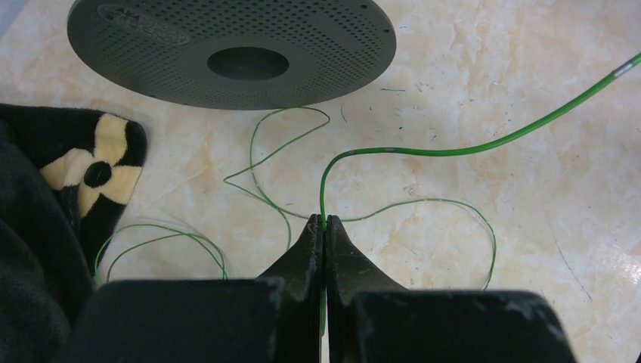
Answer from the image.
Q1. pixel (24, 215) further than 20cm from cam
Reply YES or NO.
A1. YES

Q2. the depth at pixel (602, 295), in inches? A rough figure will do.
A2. 12in.

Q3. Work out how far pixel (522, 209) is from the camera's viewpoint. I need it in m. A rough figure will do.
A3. Pixel (522, 209) sits about 0.32m away.

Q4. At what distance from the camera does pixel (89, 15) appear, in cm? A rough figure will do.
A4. About 17cm from the camera.

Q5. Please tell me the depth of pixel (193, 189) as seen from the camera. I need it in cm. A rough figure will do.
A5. The camera is 32cm from pixel (193, 189).

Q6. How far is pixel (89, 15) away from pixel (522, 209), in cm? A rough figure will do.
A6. ~37cm

